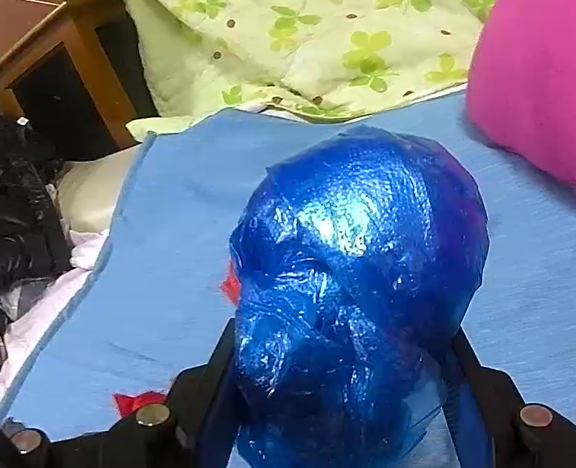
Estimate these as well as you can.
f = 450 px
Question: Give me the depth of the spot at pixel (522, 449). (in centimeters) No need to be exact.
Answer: 7

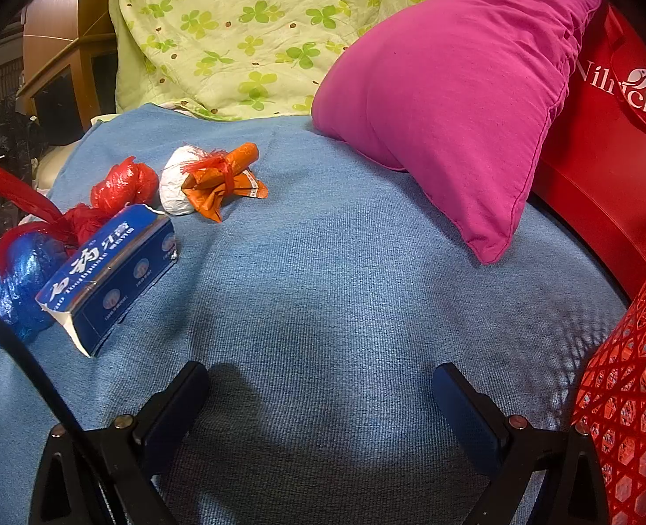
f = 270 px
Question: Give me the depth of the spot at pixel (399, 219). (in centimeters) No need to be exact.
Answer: 18

